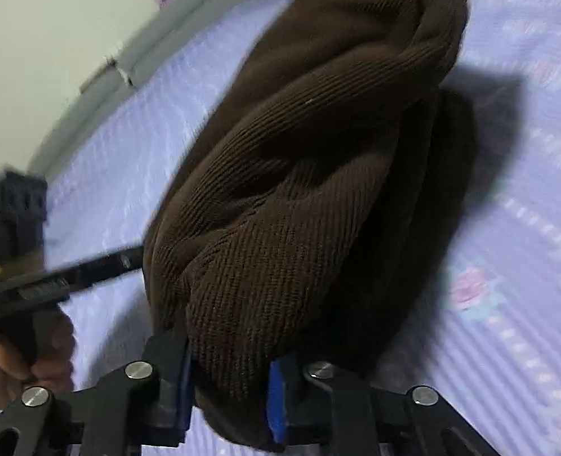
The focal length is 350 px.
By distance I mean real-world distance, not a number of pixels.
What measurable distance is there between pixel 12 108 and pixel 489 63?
247.8 centimetres

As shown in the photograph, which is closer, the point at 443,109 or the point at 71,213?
the point at 443,109

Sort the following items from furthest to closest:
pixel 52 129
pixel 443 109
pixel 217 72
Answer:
pixel 52 129
pixel 217 72
pixel 443 109

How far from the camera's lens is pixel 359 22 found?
0.399 ft

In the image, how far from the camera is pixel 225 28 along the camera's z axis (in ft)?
4.592

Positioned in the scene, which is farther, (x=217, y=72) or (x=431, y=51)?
(x=217, y=72)

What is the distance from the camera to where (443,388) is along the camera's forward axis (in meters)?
0.110

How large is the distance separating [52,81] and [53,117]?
0.246 m

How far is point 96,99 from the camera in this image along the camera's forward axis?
5.357 ft

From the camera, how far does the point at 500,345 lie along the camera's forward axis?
0.105 meters

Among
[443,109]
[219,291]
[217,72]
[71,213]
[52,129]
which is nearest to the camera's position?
[219,291]

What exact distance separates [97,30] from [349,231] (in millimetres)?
2267

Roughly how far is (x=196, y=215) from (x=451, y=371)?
11.1 cm

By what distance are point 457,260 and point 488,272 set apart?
0.019 meters

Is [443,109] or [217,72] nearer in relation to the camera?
[443,109]

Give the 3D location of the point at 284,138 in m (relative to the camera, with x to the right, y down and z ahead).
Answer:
(0.002, -0.029, 0.109)

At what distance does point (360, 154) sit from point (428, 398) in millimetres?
79

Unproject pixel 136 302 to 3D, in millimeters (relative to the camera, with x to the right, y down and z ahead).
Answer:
(-136, 73, 306)

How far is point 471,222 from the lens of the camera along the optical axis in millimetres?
160

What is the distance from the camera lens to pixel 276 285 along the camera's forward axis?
0.091 meters

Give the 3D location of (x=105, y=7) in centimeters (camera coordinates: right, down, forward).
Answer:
(-103.4, -136.6, 159.9)

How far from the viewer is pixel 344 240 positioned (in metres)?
0.099

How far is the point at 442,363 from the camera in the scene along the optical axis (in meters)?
0.118
